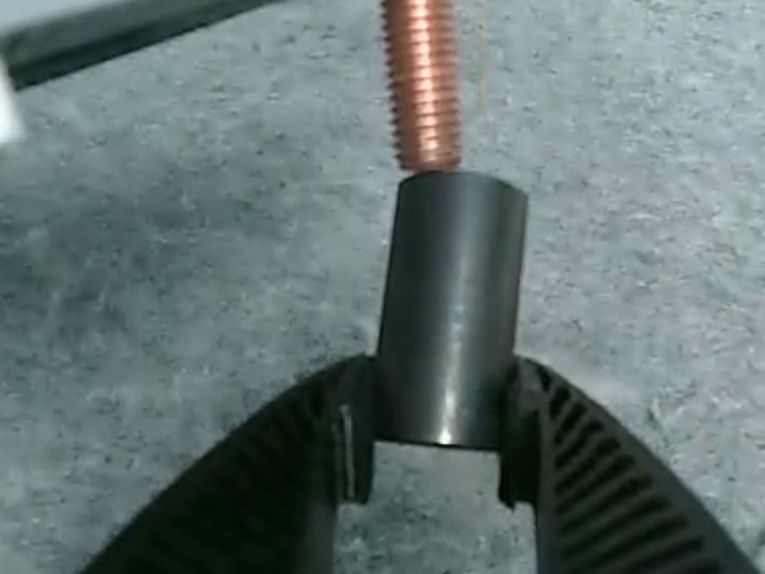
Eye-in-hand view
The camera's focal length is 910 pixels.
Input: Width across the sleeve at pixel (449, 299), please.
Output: approx. 0.019m
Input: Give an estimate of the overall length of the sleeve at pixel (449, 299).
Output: approx. 0.037m
